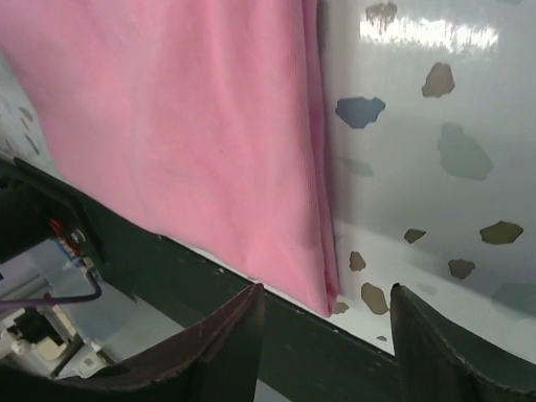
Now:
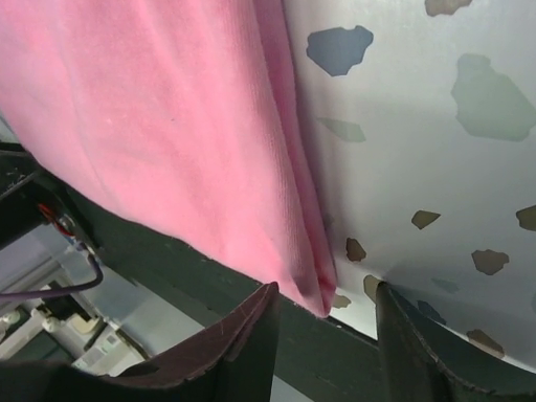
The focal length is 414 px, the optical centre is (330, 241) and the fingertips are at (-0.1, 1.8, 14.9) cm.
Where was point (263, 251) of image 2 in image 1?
[280, 260]
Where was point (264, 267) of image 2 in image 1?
[279, 275]
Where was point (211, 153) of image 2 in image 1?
[251, 179]
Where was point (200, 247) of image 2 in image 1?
[223, 257]
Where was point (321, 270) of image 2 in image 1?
[328, 278]
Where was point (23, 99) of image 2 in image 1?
[73, 126]
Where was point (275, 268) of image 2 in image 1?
[290, 275]
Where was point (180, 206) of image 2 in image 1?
[211, 221]
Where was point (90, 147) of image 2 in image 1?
[139, 169]
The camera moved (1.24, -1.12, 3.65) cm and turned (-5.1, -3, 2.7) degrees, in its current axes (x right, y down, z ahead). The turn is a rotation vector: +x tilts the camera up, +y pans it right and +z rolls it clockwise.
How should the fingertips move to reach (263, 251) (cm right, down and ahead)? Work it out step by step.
Match in image 1: (280, 260)
Lens distortion: small
Without the rotation = (280, 260) rotated by (5.1, 3, -2.7) degrees = (302, 225)
Disparity in x = 302 - 263 = 39 px
Pixels from centre = 302 - 330 = -28 px
Depth = (focal length × move right - pixels from centre × move ahead) / disparity = (414 × 1.24 - (-28) × 3.65) / 39 = (513.36 - (-102.2)) / 39 = 615.56 / 39 = 15.8 cm
Right of the camera = (x - centre x) × depth / focal length = (263 - 330) × 15.8 / 414 = -2.6 cm
Down from the camera = (y - centre y) × depth / focal length = (251 - 241) × 15.8 / 414 = 0.4 cm
From the fingertips = (right, down, depth) - fingertips = (-2.6, 0.4, 15.8) - (-0.1, 1.8, 14.9) = (-2.5, -1.4, 0.9) cm
Between the fingers? no
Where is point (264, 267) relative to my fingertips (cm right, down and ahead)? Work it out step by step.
Match in image 1: (279, 275)
Lens distortion: small
Without the rotation = (279, 275) rotated by (5.1, 3, -2.7) degrees = (302, 240)
Disparity in x = 302 - 264 = 38 px
Pixels from centre = 302 - 330 = -28 px
Depth = (focal length × move right - pixels from centre × move ahead) / disparity = (414 × 1.24 - (-28) × 3.65) / 38 = (513.36 - (-102.2)) / 38 = 615.56 / 38 = 16.2 cm
Right of the camera = (x - centre x) × depth / focal length = (264 - 330) × 16.2 / 414 = -2.6 cm
Down from the camera = (y - centre y) × depth / focal length = (267 - 241) × 16.2 / 414 = 1.0 cm
From the fingertips = (right, down, depth) - fingertips = (-2.6, 1.0, 16.2) - (-0.1, 1.8, 14.9) = (-2.5, -0.8, 1.3) cm
Between the fingers? maybe
